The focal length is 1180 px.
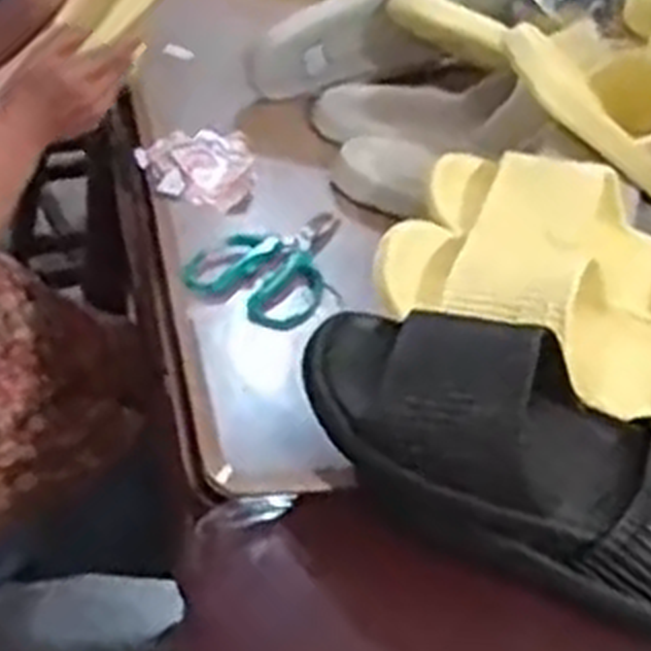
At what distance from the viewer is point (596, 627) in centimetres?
66.1

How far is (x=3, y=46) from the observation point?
3.601ft

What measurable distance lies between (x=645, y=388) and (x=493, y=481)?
16.2 cm

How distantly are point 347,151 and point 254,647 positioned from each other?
1.467ft

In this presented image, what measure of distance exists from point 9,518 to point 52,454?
0.069 metres

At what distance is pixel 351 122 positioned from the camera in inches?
39.69

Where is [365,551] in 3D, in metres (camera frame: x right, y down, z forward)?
(0.022, 0.126, 0.671)

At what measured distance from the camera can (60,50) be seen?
92.6 centimetres

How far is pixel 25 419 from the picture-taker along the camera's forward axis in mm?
1071

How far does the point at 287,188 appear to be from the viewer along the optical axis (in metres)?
0.958

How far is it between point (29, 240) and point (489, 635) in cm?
135.1

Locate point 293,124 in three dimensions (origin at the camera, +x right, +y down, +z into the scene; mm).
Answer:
(-29, -182, 1065)

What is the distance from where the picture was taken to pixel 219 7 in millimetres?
1230

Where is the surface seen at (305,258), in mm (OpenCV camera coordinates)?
(-15, -50, 872)

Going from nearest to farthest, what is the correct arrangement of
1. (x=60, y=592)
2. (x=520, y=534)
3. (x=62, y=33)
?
(x=520, y=534)
(x=62, y=33)
(x=60, y=592)

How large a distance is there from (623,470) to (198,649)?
26.0 centimetres

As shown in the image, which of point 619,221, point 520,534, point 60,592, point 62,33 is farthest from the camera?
point 60,592

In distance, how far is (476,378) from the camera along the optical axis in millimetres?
671

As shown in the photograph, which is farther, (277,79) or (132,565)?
(132,565)

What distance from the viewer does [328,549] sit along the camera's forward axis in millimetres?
678

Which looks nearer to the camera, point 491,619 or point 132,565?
point 491,619

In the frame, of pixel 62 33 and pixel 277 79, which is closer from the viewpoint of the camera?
pixel 62 33

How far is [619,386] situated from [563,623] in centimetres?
16.3
